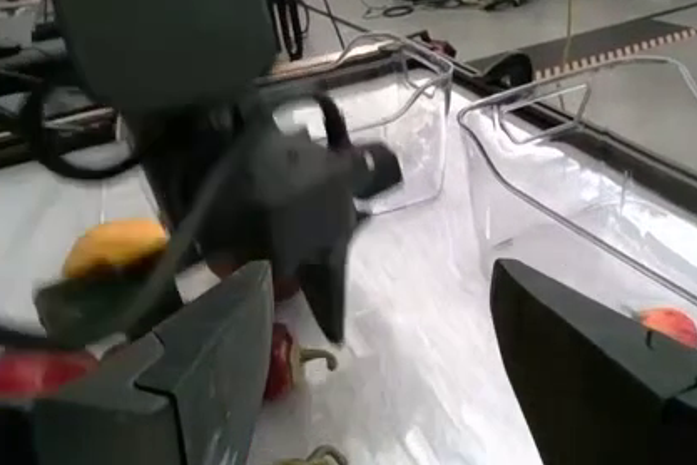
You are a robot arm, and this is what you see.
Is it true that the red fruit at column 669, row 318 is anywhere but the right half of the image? No.
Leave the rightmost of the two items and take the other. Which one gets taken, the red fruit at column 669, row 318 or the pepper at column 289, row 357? The pepper.
